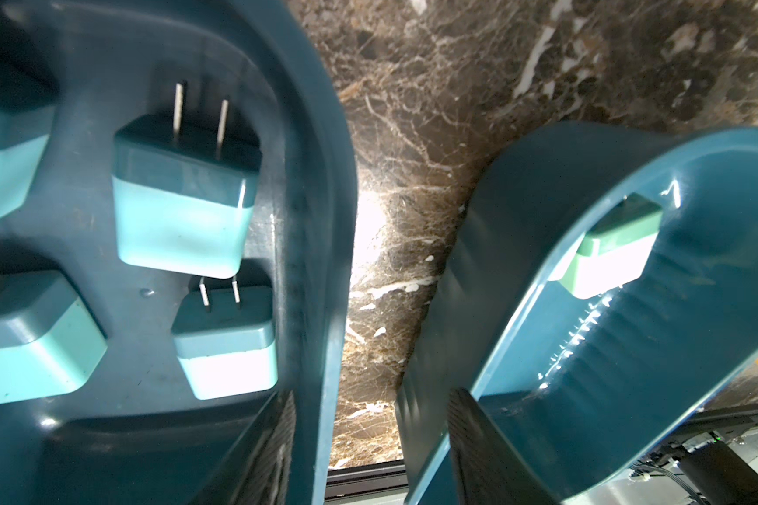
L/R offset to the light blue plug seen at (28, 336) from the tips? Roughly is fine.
Something like 13 cm to the left.
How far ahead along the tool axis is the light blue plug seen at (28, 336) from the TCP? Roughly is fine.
Approximately 2 cm.
